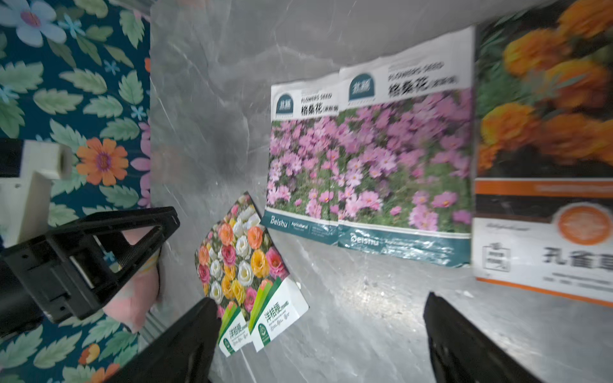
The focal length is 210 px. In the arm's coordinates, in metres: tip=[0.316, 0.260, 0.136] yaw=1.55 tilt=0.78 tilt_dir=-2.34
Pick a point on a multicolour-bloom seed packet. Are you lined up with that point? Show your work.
Multicolour-bloom seed packet: pixel (243, 273)
Going straight down, the gripper lands at: (396, 252)
Offset right in the picture ≈ -0.224 m
Offset up in the picture ≈ -0.063 m
Picture right, in the arm's axes = (cos(yaw), sin(yaw)) = (cos(1.55), sin(1.55)) = (0.021, 1.000)
Picture up, in the arm's axes = (-sin(yaw), cos(yaw)) = (-1.000, 0.021)
Move = offset right × picture right + offset up × picture up = -0.224 × (0.021, 1.000) + (-0.063) × (-1.000, 0.021) = (0.058, -0.225) m
Goal = tip + move = (0.316, 0.260) + (0.058, -0.225) = (0.374, 0.035) m
Length of the move = √(0.058² + (-0.225)²) = 0.232 m
Lined up (within 0.02 m)? 0.232 ≥ 0.02, so no
